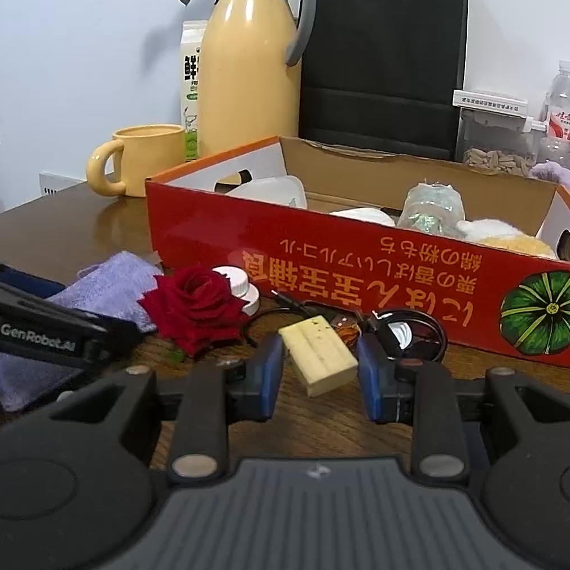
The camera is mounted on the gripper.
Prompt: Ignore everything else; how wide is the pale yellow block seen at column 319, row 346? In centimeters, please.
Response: 2.0 cm

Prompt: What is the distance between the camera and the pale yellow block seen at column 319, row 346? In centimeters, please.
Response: 14.9 cm

